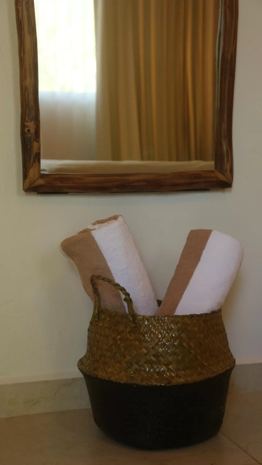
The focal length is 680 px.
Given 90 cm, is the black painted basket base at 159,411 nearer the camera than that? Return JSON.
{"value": false}
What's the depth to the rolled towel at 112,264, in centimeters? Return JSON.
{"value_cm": 140.8}
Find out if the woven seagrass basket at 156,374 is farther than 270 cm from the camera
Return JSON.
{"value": false}
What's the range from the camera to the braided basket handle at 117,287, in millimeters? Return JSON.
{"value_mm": 1344}
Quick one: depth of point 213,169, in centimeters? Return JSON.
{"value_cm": 164.3}
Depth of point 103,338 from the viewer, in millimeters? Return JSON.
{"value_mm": 1380}
